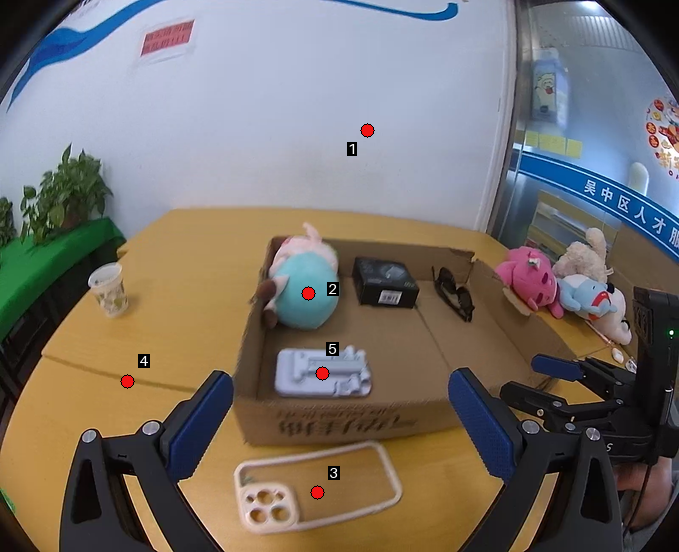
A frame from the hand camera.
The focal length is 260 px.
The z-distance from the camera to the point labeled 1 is 80 centimetres.
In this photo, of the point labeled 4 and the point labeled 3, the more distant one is the point labeled 4.
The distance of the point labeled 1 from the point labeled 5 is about 86 centimetres.
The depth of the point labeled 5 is 28 centimetres.
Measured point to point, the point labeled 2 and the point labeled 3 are 22 centimetres apart.
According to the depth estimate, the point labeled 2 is 32 centimetres from the camera.
